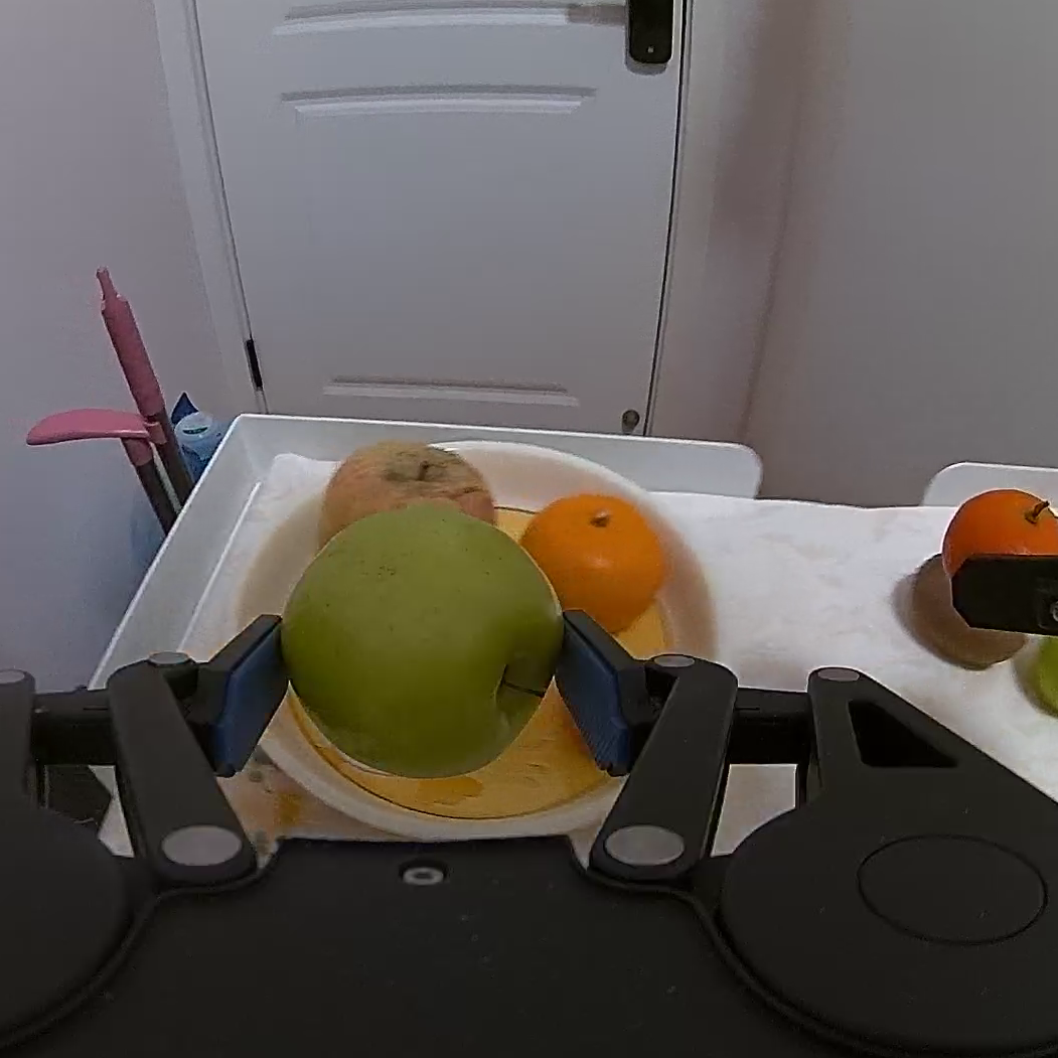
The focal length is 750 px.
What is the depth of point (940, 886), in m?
0.05
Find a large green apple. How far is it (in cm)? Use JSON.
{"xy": [420, 627], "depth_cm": 12.4}
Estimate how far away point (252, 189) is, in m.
1.22
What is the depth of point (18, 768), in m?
0.07
